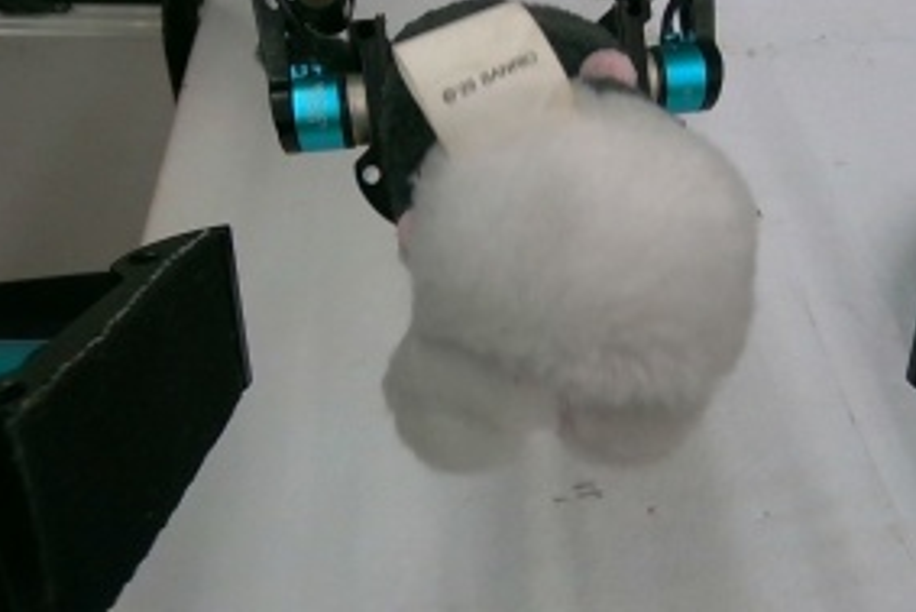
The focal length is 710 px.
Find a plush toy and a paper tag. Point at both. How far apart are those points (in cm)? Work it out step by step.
Plush toy: pixel (574, 231), depth ≈ 8.0 cm
Paper tag: pixel (483, 76), depth ≈ 8.5 cm
Gap in the image plane ≈ 2.1 cm
Depth gap = 8.5 − 8.0 = 0.5 cm
Straight-line distance = √(gap in the image plane² + depth gap²) = √(2.1² + 0.5²) = 2.2 cm
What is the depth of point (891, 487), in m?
0.23
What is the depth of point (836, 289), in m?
0.28
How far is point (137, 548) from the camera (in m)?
0.07
